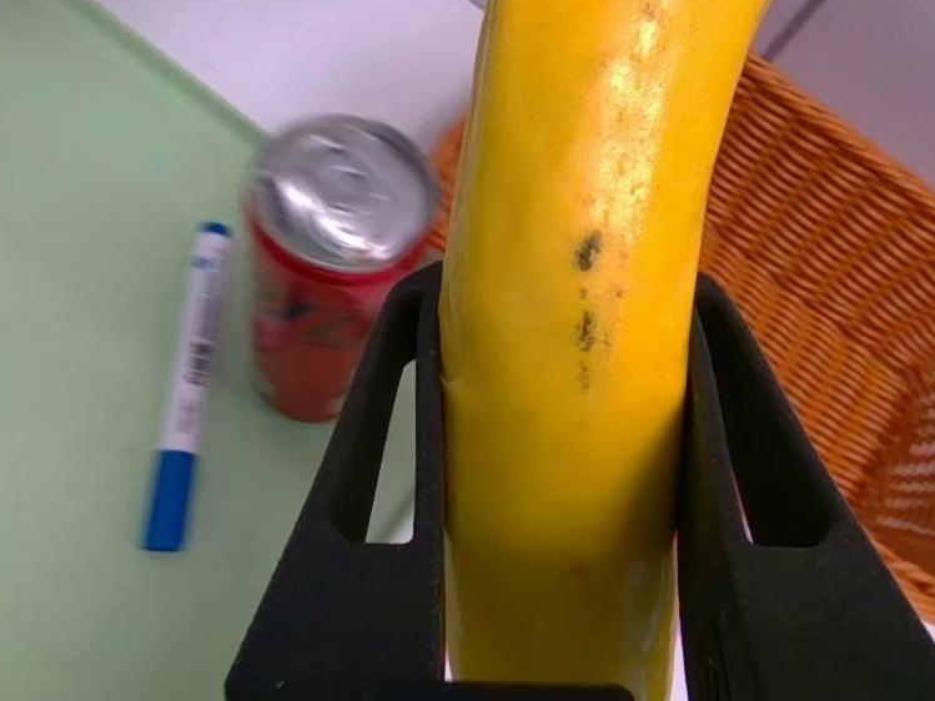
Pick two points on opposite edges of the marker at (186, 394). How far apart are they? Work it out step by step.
Actual size: about 14.5 cm
Edge pixels: (161, 550), (215, 222)
Apparent size = sqrt((215 - 161)^2 + (550 - 222)^2) = 332 px
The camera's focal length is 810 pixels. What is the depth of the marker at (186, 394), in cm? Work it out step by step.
Depth = focal length * actual size / apparent size = 810 * 14.5 / 332 = 35.4 cm
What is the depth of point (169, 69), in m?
0.404
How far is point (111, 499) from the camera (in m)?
0.324
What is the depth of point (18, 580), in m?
0.304
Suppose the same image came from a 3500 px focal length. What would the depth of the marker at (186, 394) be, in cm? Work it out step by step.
Depth = focal length * actual size / apparent size = 3500 * 14.5 / 332 = 152.9 cm
